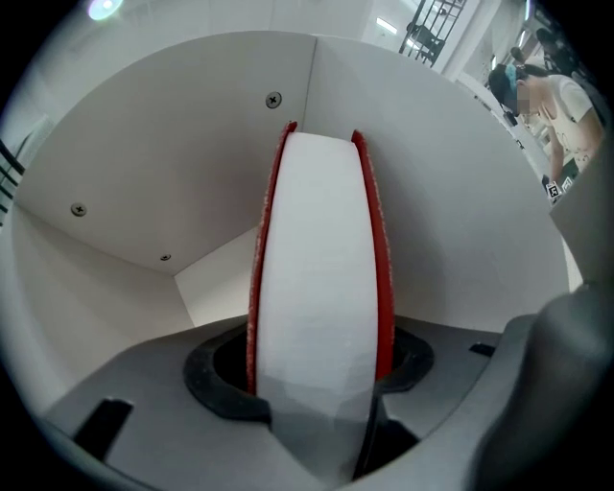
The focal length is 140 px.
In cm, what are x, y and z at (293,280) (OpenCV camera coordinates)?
(-0.7, 1.6, 6.1)

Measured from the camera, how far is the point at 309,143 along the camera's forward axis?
0.288 ft

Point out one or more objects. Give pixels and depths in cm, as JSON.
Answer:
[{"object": "book", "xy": [320, 269], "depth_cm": 6.3}]

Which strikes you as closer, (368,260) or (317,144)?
(368,260)

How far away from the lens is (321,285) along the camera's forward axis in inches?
2.39

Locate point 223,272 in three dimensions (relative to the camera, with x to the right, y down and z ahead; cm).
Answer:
(-13.7, 4.7, 20.9)

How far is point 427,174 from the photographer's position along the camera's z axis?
65mm

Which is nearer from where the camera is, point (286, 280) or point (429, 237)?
point (286, 280)

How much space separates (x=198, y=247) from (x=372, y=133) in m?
0.25

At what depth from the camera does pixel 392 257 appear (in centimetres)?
12.1

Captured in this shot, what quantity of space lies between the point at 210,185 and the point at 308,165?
109 millimetres

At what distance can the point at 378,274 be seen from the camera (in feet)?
0.21

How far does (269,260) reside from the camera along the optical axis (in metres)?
0.06

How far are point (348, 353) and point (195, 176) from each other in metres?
0.17

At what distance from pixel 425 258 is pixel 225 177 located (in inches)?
7.63

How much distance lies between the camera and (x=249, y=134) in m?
0.11

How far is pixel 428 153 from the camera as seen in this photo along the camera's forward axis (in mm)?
58
